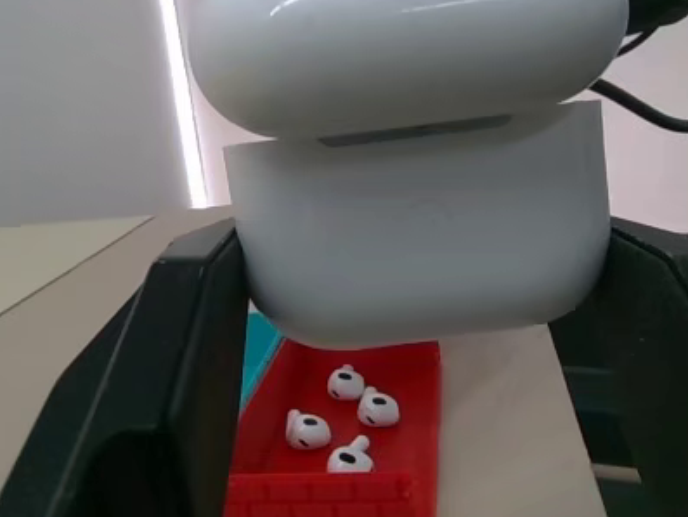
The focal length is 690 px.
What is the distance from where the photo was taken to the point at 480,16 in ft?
0.23

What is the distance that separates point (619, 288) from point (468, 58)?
3.6cm

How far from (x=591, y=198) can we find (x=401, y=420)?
0.23 meters

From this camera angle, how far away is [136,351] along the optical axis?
0.07m

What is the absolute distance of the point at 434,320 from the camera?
0.09m

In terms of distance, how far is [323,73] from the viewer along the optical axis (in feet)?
0.24

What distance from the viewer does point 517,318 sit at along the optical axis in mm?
89

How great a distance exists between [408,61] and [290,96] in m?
0.01

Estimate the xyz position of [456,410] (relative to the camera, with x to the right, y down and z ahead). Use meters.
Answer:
(0.050, 0.067, 0.310)

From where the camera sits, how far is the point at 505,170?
0.278 feet

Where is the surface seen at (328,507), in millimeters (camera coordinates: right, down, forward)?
(-5, 79, 223)

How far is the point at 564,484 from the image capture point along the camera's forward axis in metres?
0.25

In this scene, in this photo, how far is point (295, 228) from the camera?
86mm

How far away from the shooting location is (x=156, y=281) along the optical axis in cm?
8.2

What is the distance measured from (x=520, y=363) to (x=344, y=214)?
278 millimetres

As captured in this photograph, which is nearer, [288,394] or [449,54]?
[449,54]

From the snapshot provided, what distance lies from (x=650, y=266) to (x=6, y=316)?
0.50 metres

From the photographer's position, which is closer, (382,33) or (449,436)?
(382,33)

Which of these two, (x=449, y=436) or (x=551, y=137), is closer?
(x=551, y=137)

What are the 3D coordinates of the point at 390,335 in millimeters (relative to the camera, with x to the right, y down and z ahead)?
(6, 10, 92)
